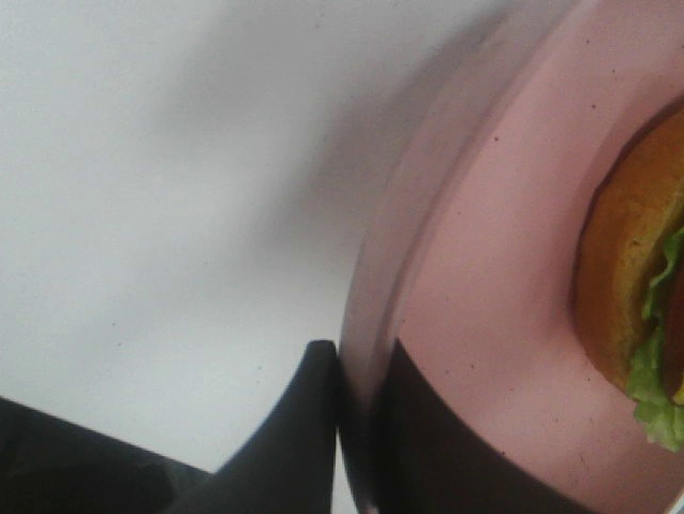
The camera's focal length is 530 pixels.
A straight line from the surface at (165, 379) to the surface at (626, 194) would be 16.2cm long.
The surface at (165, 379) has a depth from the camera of 19.8cm.
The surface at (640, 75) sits 13.3cm from the camera.
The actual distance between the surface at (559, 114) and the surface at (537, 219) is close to 2.8cm.
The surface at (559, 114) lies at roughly 12.9cm from the camera.
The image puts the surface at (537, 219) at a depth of 14.4cm.
